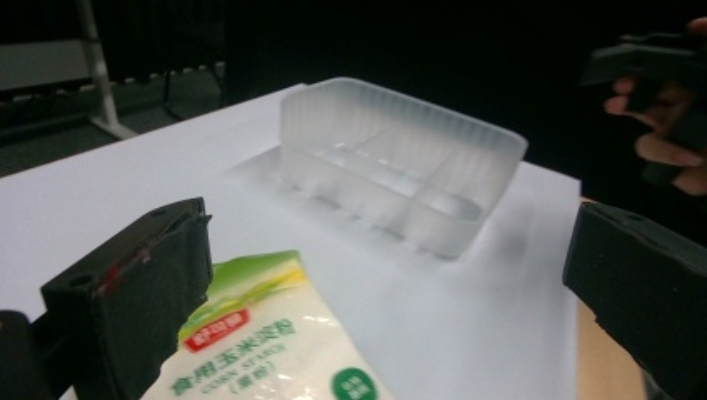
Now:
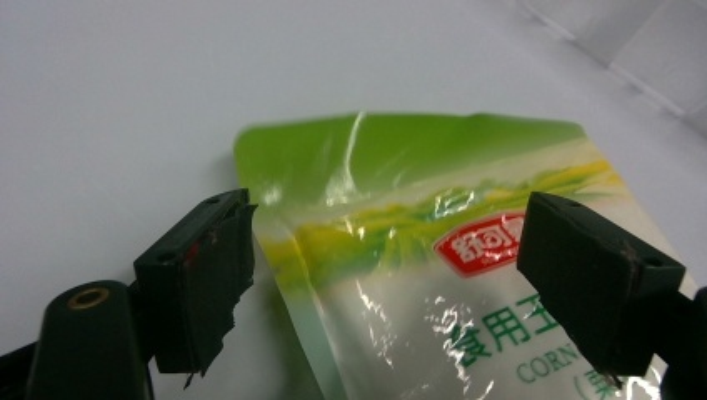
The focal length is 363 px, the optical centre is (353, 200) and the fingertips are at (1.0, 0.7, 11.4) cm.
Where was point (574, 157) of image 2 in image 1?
[279, 271]
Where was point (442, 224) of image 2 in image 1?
[193, 328]
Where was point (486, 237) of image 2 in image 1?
[212, 329]
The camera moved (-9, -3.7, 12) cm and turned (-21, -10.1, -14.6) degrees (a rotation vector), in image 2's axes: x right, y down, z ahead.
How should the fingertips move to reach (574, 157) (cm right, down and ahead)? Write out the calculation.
In image 1: (279, 271)
Lens distortion: small
With the camera's turn undone = (279, 271) rotated by (21, 10.1, 14.6) degrees = (346, 125)
Disparity in x = 346 − 574 = -228 px
Pixels from centre = 346 − 353 = -7 px
Depth = (focal length × move right − pixels from centre × move ahead) ÷ disparity = (363 × (-9) − (-7) × 12) ÷ (-228) = (-3267 − (-84)) ÷ (-228) = -3183 ÷ (-228) = 14.0 cm
Right of the camera = (x − centre x) × depth ÷ focal length = (574 − 353) × 14.0 ÷ 363 = 8.5 cm
Down from the camera = (y − centre y) × depth ÷ focal length = (157 − 200) × 14.0 ÷ 363 = -1.7 cm
Offset = (right, down, depth) − fingertips = (8.5, -1.7, 14.0) − (1.0, 0.7, 11.4) = (7.5, -2.4, 2.6) cm
If I closed now, would that point be between the fingertips? no
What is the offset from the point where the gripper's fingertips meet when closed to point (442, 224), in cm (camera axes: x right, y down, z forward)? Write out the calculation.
In image 1: (193, 328)
Lens distortion: small
With the camera's turn undone = (193, 328) rotated by (21, 10.1, 14.6) degrees = (261, 156)
Disparity in x = 261 − 442 = -181 px
Pixels from centre = 261 − 353 = -92 px
Depth = (focal length × move right − pixels from centre × move ahead) ÷ disparity = (363 × (-9) − (-92) × 12) ÷ (-181) = (-3267 − (-1104)) ÷ (-181) = -2163 ÷ (-181) = 12.0 cm
Right of the camera = (x − centre x) × depth ÷ focal length = (442 − 353) × 12.0 ÷ 363 = 2.9 cm
Down from the camera = (y − centre y) × depth ÷ focal length = (224 − 200) × 12.0 ÷ 363 = 0.8 cm
Offset = (right, down, depth) − fingertips = (2.9, 0.8, 12.0) − (1.0, 0.7, 11.4) = (1.9, 0.1, 0.6) cm
If I closed now, would that point be between the fingertips? maybe
